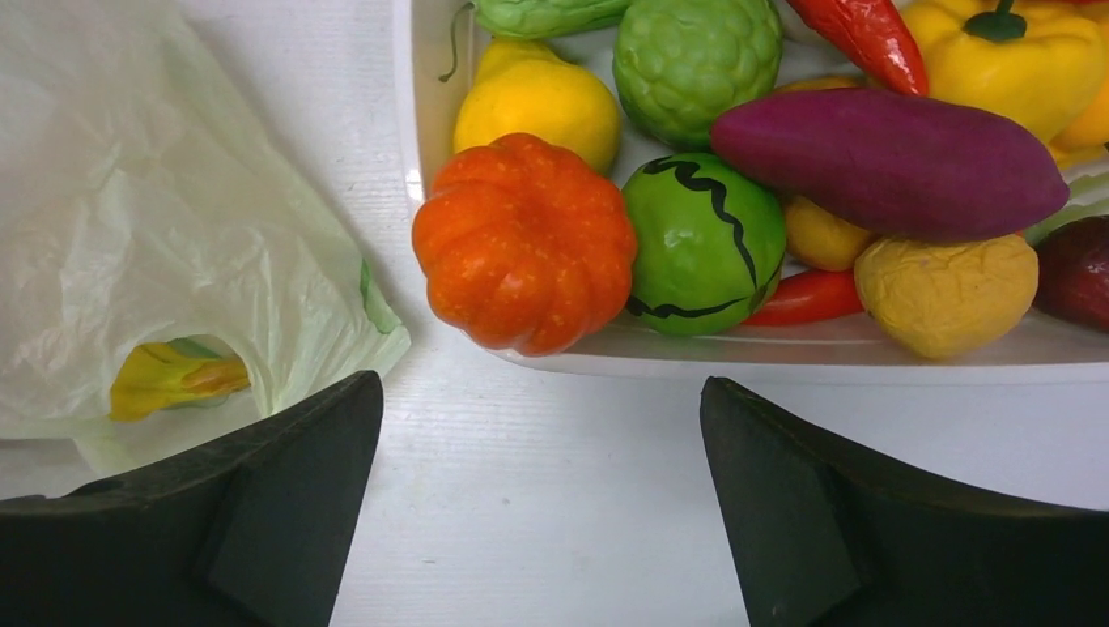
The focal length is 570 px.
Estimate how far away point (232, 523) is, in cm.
7.8
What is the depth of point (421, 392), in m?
0.32
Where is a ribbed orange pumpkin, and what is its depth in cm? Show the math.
Pixel: (526, 243)
Edge pixels: (488, 143), (560, 350)
Size in the image = √((560 − 488)² + (350 − 143)²) = 219 px
Real size ≈ 7.6 cm
Distance from the camera = focal length × real size ÷ size in the image = 570 × 7.6 ÷ 219 = 19.8 cm
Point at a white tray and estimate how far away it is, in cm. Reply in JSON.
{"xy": [785, 353], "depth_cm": 23.9}
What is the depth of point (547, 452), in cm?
31.8
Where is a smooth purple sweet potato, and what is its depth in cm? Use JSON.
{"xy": [889, 163], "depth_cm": 19.0}
